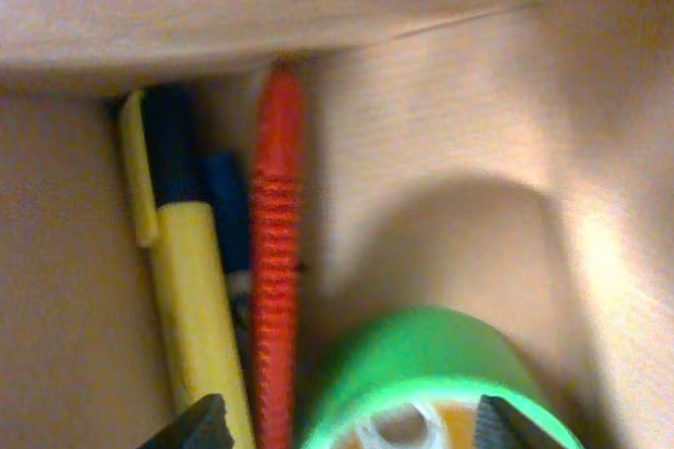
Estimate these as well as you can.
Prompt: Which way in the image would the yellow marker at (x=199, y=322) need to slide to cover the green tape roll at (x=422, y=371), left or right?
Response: Right

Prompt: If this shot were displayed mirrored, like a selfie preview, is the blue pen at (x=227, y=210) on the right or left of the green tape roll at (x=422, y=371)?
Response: Right

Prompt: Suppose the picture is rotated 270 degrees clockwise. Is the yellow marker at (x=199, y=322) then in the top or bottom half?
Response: Bottom

